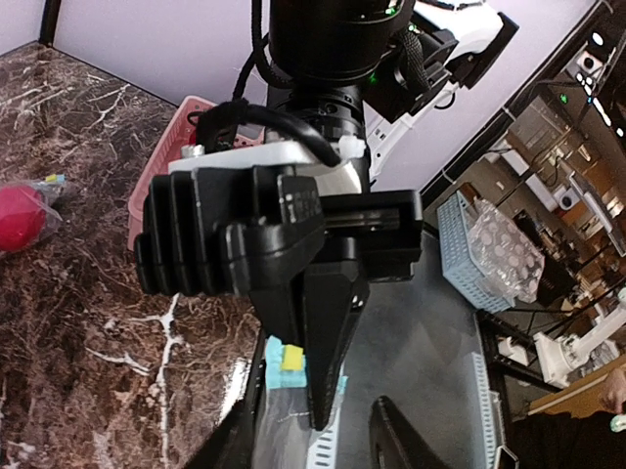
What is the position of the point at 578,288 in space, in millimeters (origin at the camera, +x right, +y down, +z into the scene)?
(3330, 644, 3100)

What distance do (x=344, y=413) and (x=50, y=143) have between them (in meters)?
0.573

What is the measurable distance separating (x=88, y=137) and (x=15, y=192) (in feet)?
0.758

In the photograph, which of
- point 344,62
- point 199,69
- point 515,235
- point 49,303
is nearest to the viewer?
point 344,62

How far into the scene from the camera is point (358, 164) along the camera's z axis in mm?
154

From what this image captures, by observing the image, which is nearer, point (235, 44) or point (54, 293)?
point (54, 293)

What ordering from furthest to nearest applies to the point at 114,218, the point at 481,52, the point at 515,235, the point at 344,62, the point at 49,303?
the point at 515,235 > the point at 114,218 > the point at 481,52 > the point at 49,303 > the point at 344,62

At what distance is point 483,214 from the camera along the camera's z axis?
69.8cm

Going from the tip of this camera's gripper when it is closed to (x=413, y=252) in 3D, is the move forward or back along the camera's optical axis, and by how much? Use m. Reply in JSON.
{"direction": "forward", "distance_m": 0.064}

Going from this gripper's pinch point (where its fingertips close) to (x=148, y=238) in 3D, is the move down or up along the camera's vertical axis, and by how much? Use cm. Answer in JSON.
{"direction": "up", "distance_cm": 5.3}

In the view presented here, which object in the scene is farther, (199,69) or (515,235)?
(515,235)

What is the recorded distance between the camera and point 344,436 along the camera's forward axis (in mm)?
367

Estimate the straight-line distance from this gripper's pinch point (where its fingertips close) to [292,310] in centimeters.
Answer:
4.8

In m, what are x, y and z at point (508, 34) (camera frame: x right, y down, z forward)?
(0.238, -0.235, 0.293)

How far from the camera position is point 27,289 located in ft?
0.900

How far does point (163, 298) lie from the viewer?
367mm

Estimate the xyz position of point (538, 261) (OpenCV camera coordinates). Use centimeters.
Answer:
(54.4, 6.0, 64.9)

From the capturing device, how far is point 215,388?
333mm

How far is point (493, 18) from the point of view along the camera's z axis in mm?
282

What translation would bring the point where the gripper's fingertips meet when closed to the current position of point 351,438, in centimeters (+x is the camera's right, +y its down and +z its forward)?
(5.7, 20.2, 27.7)

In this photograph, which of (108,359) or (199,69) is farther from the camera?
(199,69)

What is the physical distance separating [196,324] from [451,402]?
44.1 cm

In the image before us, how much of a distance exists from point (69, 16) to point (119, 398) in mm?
820

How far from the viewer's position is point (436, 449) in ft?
1.362

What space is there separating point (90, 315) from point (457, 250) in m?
0.683

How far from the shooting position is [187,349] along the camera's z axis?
1.130 feet

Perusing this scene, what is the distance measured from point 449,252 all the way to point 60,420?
0.750 m
